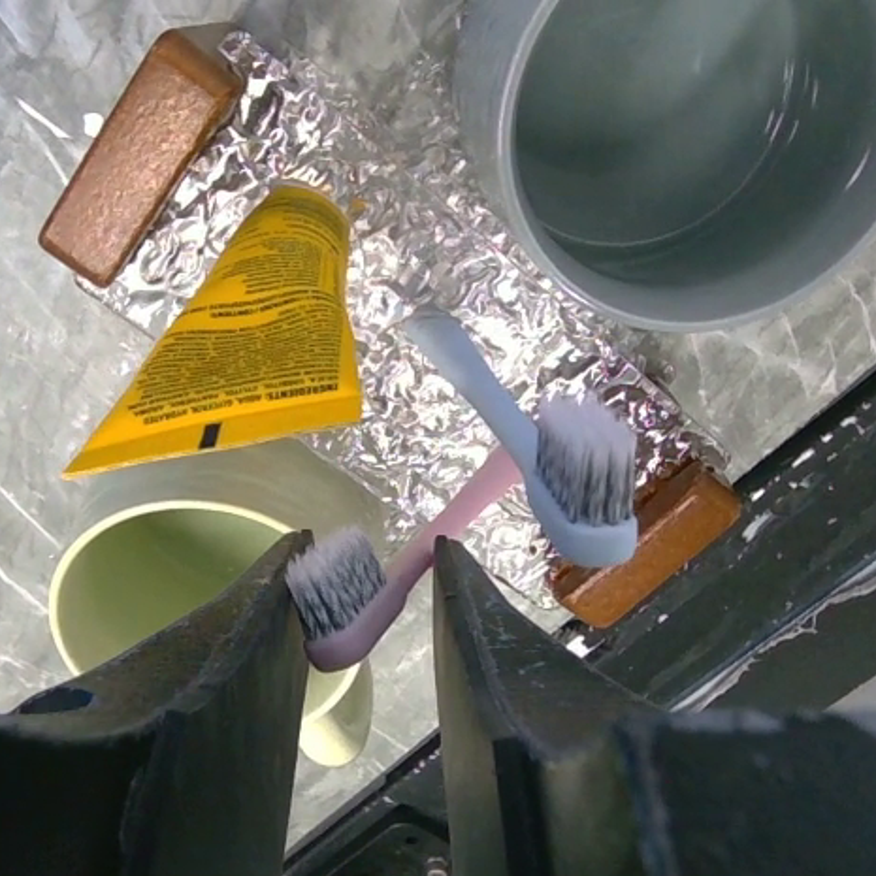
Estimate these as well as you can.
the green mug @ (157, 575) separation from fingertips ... 0.17 metres.
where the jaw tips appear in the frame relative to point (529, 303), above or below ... Below.
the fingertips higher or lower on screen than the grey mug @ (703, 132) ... Lower.
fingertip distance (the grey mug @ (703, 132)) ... 0.17 metres.
